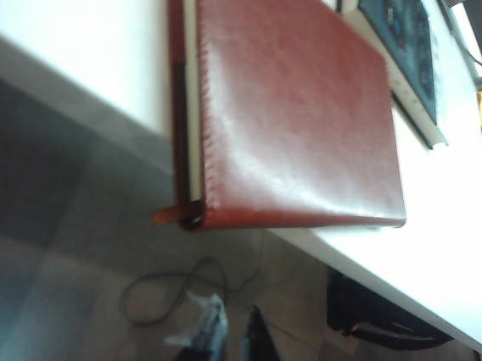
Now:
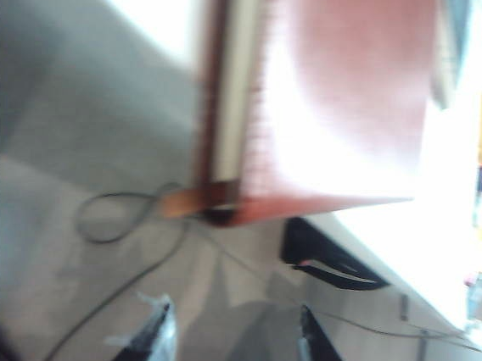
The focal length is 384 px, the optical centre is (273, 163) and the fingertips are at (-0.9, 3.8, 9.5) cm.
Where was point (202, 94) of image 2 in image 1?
[172, 147]
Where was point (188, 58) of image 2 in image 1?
[160, 127]
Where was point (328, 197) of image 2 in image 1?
[291, 209]
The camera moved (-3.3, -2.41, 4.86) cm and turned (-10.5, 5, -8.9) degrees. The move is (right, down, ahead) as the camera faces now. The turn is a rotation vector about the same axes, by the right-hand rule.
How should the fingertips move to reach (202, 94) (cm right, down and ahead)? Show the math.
Match in image 1: (172, 147)
Lens distortion: small
With the camera's turn undone = (172, 147) rotated by (10.5, -5, 8.9) degrees = (141, 55)
Shift in x = 141 - 202 = -61 px
Pixels from centre = 141 - 273 = -132 px
Depth = (focal length · move right - pixels from centre · move ahead) / shift = (384 · (-3.3) - (-132) · 4.86) / (-61) = (-1267.2 - (-641.52)) / (-61) = -625.68 / (-61) = 10.3 cm
Right of the camera = (x - centre x) · depth / focal length = (202 - 273) · 10.3 / 384 = -1.9 cm
Down from the camera = (y - centre y) · depth / focal length = (94 - 163) · 10.3 / 384 = -1.9 cm
Offset = (right, down, depth) - fingertips = (-1.9, -1.9, 10.3) - (-0.9, 3.8, 9.5) = (-1.0, -5.7, 0.8) cm
Between the fingers? no
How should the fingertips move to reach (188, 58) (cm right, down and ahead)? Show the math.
Match in image 1: (160, 127)
Lens distortion: small
With the camera's turn undone = (160, 127) rotated by (10.5, -5, 8.9) degrees = (130, 31)
Shift in x = 130 - 188 = -58 px
Pixels from centre = 130 - 273 = -143 px
Depth = (focal length · move right - pixels from centre · move ahead) / shift = (384 · (-3.3) - (-143) · 4.86) / (-58) = (-1267.2 - (-694.98)) / (-58) = -572.22 / (-58) = 9.9 cm
Right of the camera = (x - centre x) · depth / focal length = (188 - 273) · 9.9 / 384 = -2.2 cm
Down from the camera = (y - centre y) · depth / focal length = (58 - 163) · 9.9 / 384 = -2.7 cm
Offset = (right, down, depth) - fingertips = (-2.2, -2.7, 9.9) - (-0.9, 3.8, 9.5) = (-1.3, -6.5, 0.4) cm
Between the fingers? no
